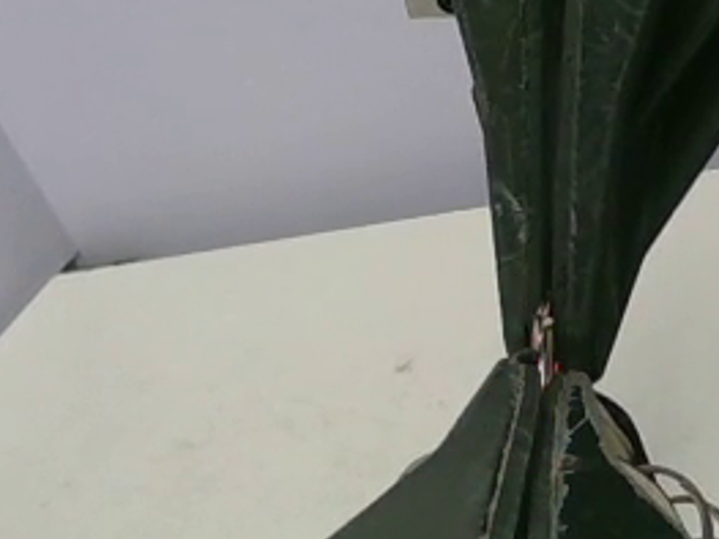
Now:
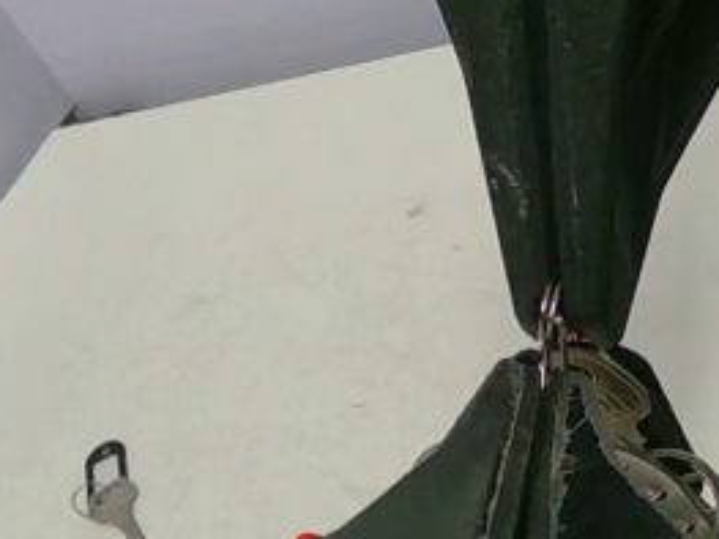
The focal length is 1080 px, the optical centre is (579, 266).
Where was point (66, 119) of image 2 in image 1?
[68, 266]
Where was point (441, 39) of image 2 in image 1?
[436, 208]
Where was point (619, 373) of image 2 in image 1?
moved
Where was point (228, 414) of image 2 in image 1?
out of view
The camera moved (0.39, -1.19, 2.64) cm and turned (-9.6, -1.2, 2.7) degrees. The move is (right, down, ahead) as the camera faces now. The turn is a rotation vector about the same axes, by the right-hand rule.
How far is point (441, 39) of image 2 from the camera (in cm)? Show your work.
Same point in image 1: (436, 208)
Lens distortion: small
Corrected for the turn = (436, 208) rotated by (9.6, 1.2, -2.7) degrees = (449, 30)
Shift in y = 30 - 39 = -9 px, too small to triangulate
Estimated depth ≈ 84.2 cm
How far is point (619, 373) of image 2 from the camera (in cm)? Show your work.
Same point in image 1: it moved, so can't triangulate
Estimated depth ≈ 16.1 cm
